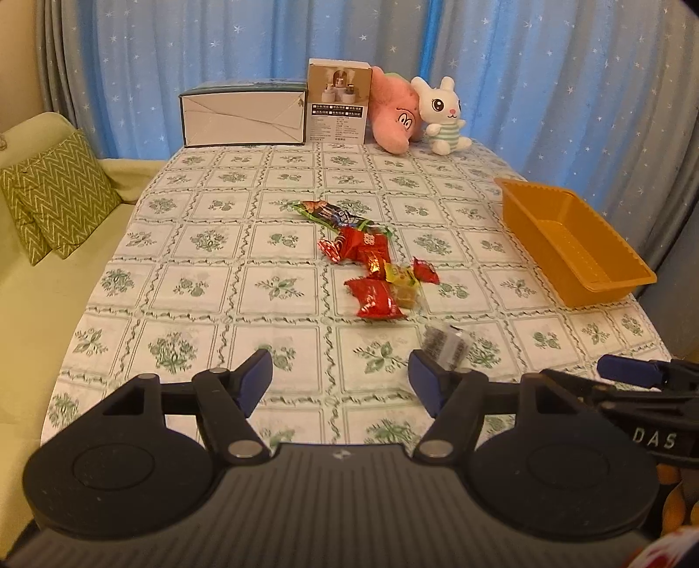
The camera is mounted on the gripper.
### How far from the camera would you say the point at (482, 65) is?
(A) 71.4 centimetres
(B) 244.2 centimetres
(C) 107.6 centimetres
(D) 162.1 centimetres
A

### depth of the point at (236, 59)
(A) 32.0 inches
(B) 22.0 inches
A

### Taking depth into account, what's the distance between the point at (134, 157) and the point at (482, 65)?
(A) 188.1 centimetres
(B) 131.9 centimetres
B

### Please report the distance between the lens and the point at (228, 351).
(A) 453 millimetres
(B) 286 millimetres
B

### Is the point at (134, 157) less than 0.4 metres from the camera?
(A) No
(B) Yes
A

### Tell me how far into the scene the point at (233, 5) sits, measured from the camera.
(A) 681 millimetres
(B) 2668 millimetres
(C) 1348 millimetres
A

